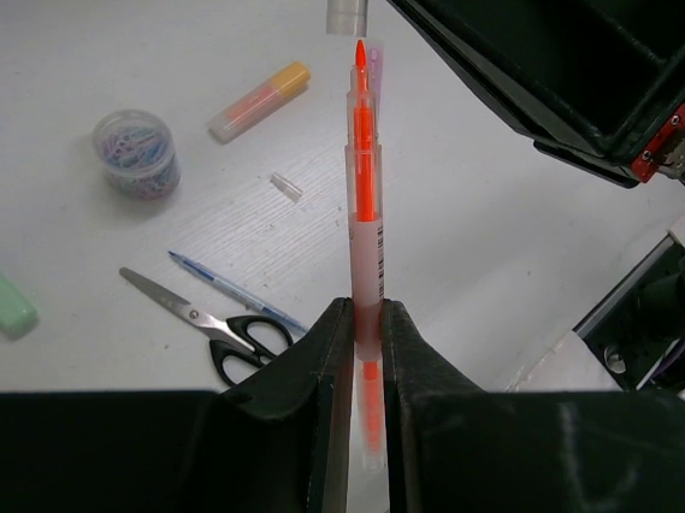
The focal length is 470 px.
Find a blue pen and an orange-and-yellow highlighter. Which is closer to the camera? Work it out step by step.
Blue pen: at (223, 284), depth ≈ 40.5 cm
Orange-and-yellow highlighter: at (259, 99), depth ≈ 45.9 cm
Compare the depths: 40.5 < 45.9
Answer: blue pen
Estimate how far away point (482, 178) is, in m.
0.521
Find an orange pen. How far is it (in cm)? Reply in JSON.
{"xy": [364, 178], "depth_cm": 13.2}
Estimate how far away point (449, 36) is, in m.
0.112
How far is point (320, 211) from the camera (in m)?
0.455
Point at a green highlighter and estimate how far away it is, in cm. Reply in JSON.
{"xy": [10, 305], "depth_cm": 34.5}
